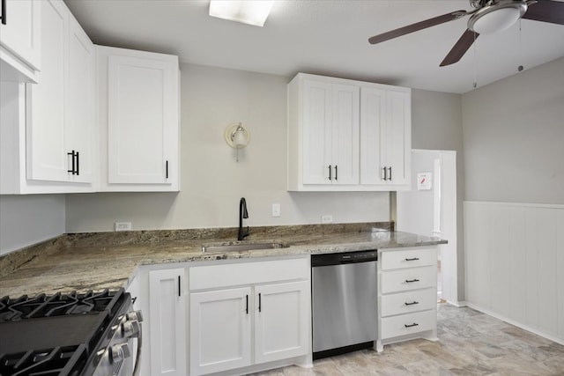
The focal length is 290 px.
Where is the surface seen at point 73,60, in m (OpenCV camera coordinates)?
(-1.20, -0.74, 1.65)

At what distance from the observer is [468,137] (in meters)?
3.39

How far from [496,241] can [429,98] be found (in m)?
1.74

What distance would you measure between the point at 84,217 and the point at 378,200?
2803 mm

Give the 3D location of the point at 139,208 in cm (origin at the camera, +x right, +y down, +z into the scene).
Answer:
(-122, 17, 245)

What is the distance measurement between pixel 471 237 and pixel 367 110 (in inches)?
78.2

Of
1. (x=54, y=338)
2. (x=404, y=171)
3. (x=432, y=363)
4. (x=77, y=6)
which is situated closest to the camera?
(x=54, y=338)

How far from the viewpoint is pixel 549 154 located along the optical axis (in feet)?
8.61

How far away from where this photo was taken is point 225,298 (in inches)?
79.4

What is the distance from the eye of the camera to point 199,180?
2602 mm

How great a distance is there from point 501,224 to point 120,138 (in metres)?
3.67

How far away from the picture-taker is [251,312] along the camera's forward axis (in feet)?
6.82

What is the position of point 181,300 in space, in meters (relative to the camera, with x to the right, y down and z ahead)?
(-0.68, 0.76, 1.94)

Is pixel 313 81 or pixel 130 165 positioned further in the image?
pixel 313 81

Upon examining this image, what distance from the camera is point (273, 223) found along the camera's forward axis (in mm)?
2799

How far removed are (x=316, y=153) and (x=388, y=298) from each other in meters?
1.40

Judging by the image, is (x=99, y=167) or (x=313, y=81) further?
(x=313, y=81)

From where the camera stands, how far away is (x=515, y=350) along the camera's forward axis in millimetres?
2445

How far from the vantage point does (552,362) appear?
2275 mm

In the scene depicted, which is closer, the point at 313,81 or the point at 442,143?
the point at 313,81

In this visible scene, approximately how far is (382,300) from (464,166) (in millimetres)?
2059

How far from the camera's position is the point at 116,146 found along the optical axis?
2.09m

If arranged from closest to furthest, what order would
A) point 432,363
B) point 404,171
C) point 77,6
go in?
point 77,6 < point 432,363 < point 404,171
